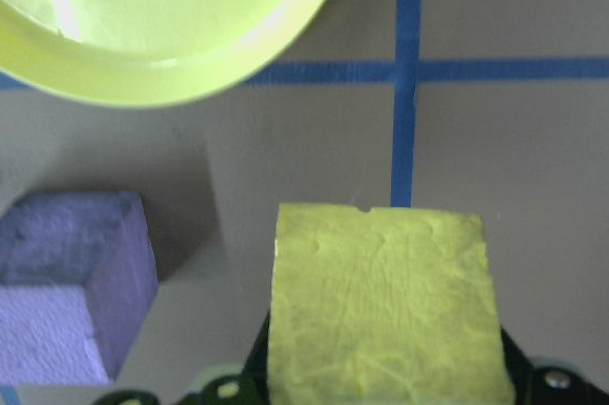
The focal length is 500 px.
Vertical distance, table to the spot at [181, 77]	17 millimetres.
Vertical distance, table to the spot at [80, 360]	65 millimetres.
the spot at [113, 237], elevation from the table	36 millimetres.
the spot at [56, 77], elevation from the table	20 millimetres.
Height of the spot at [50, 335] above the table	64 millimetres.
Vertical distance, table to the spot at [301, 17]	20 millimetres.
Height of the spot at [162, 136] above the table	0 millimetres.
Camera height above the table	208 millimetres.
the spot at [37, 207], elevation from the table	16 millimetres.
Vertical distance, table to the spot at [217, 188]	0 millimetres.
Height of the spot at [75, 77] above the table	18 millimetres.
